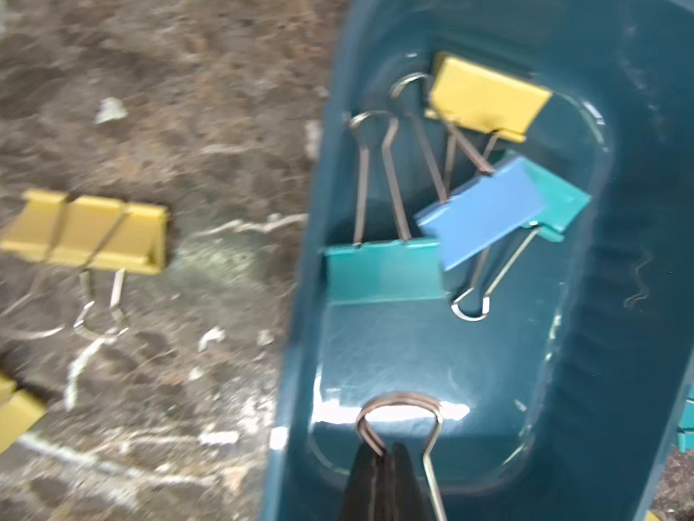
Which of these two is further from the camera: the surface at [662, 27], the surface at [176, 431]? Answer: Looking at the surface at [662, 27] and the surface at [176, 431], the one further back is the surface at [176, 431].
Which of these two is further from the camera: the surface at [155, 227], the surface at [568, 340]? Answer: Looking at the surface at [155, 227] and the surface at [568, 340], the one further back is the surface at [568, 340].
From this vantage point, how far off is the surface at [202, 12]? Answer: The surface at [202, 12] lies at roughly 0.158 m from the camera.
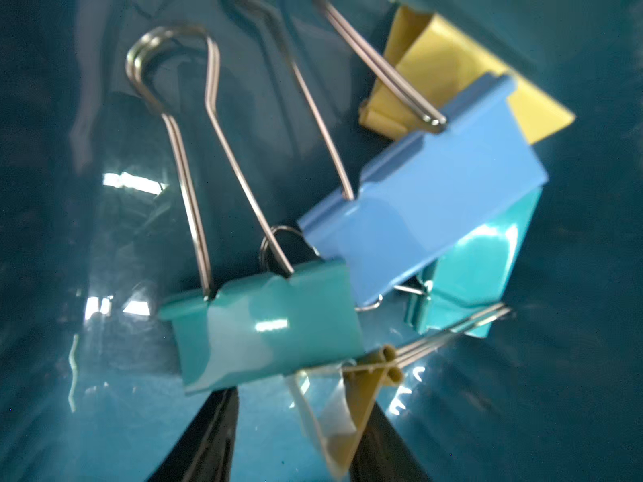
Which of these two is further from the camera: the surface at [254, 465], the surface at [164, 184]? Answer: Looking at the surface at [254, 465] and the surface at [164, 184], the one further back is the surface at [254, 465].
Which of these two is further from the camera: the surface at [433, 50], the surface at [281, 464]? Answer: Looking at the surface at [433, 50] and the surface at [281, 464], the one further back is the surface at [281, 464].
From this vantage point, how far off is the surface at [377, 177]? Answer: The surface at [377, 177] lies at roughly 0.072 m from the camera.
